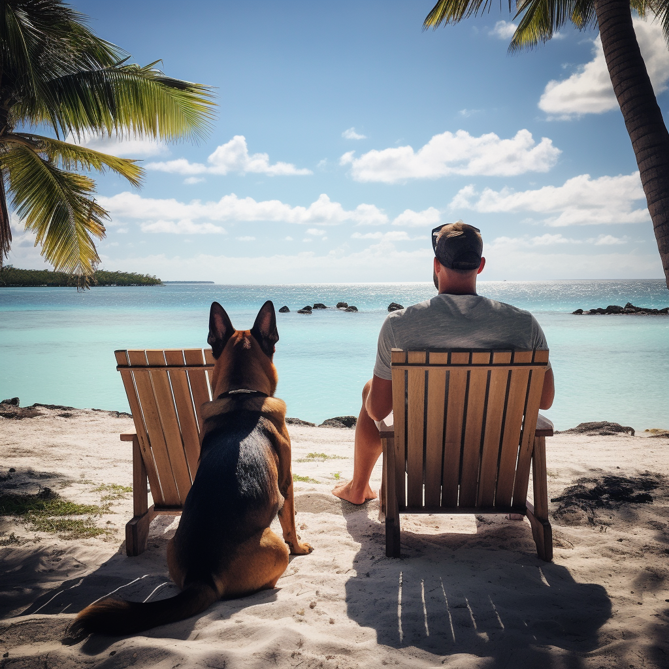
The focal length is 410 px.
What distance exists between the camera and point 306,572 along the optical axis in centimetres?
240

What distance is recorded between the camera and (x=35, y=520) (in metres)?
3.08

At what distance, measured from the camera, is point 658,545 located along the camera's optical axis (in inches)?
100

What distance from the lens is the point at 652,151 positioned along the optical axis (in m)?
3.32

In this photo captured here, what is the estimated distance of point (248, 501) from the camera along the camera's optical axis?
206 centimetres

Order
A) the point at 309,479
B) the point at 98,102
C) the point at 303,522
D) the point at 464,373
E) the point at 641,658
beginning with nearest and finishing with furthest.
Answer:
the point at 641,658, the point at 464,373, the point at 303,522, the point at 309,479, the point at 98,102

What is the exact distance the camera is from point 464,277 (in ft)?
8.41

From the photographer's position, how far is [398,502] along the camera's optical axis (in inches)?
104

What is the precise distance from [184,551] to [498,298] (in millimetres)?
76618

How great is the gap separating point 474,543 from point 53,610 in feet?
7.97

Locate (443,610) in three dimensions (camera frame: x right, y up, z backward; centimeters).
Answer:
(50, -127, -191)

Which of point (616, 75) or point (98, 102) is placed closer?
point (616, 75)

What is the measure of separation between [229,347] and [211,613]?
1447 mm

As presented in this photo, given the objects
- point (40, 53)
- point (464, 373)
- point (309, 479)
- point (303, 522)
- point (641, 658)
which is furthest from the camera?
point (40, 53)

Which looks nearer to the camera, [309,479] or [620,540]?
[620,540]

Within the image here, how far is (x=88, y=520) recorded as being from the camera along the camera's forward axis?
10.3 ft

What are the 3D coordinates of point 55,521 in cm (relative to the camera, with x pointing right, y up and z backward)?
(-208, -139, -308)

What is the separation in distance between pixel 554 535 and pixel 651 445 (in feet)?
11.2

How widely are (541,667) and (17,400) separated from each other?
389 inches

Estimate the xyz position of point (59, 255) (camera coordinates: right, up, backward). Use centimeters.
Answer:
(-494, 142, -742)

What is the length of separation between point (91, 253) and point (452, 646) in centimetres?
834

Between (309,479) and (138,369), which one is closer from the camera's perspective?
(138,369)

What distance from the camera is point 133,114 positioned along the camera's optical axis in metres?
6.87
